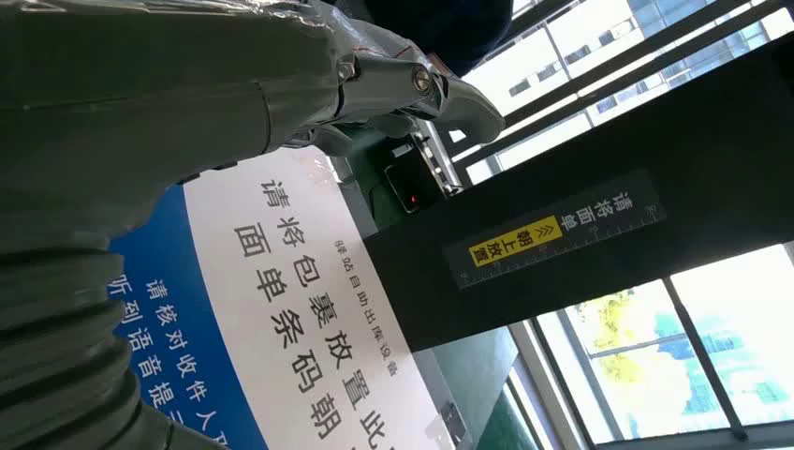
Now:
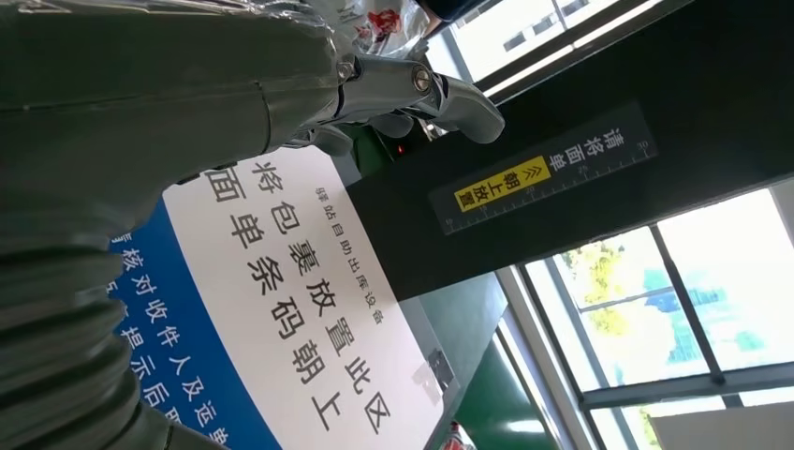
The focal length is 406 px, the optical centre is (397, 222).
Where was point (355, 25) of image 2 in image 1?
hidden
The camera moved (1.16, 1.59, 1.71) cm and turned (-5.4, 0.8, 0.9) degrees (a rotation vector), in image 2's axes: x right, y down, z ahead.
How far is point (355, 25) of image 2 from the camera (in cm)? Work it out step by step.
Match in image 1: hidden, so can't triangulate
Depth by eye ~ 61.6 cm
